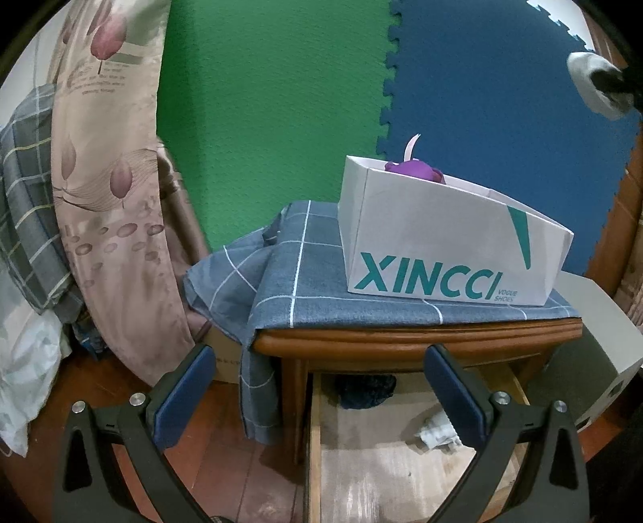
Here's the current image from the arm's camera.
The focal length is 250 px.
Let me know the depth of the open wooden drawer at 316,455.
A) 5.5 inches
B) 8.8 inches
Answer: B)
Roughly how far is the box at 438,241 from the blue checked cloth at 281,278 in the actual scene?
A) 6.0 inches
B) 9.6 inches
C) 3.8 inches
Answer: A)
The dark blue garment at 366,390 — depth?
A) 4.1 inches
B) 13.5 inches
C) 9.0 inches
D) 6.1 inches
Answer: B)
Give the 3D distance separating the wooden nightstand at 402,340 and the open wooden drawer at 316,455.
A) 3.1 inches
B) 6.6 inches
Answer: B)
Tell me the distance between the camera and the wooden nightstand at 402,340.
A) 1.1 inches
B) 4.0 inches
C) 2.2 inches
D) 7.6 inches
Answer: D)
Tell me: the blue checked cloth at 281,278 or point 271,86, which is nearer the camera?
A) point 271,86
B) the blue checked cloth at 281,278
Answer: B)
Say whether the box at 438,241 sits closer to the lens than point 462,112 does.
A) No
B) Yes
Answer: B)
